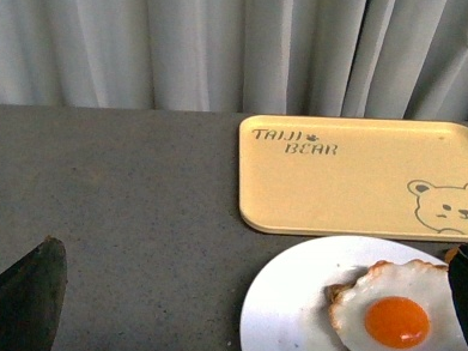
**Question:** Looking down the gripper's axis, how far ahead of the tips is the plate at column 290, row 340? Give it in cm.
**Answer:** ~16.4 cm

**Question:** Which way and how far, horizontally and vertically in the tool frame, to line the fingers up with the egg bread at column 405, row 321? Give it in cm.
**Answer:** right 12.9 cm, down 20.2 cm

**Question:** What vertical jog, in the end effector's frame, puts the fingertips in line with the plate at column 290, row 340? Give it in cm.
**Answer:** down 23.2 cm

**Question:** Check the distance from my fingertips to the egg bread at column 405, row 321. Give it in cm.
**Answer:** ~28.6 cm

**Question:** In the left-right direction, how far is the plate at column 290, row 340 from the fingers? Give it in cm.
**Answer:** right 5.1 cm

